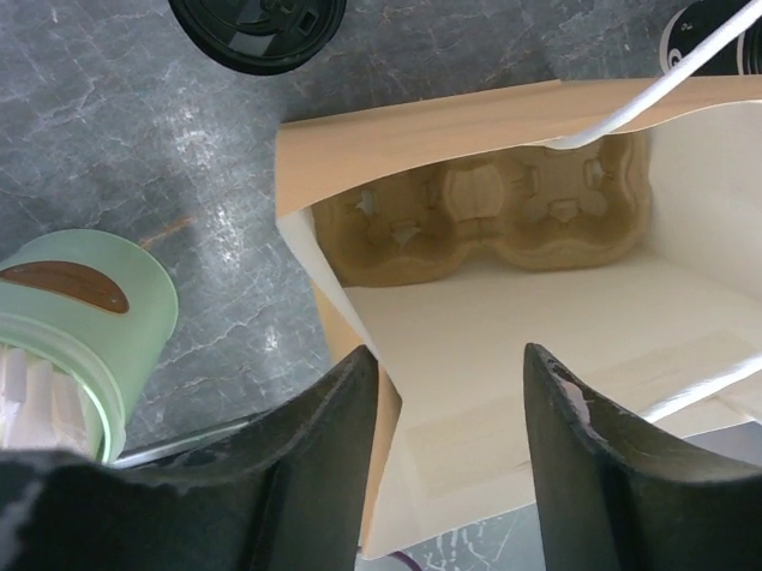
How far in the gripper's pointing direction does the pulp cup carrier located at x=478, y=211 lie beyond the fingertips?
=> approximately 18.5 cm
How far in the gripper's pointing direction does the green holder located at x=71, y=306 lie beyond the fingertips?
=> approximately 7.5 cm
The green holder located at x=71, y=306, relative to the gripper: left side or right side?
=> left
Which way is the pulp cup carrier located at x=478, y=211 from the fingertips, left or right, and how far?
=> right: 1.8 cm
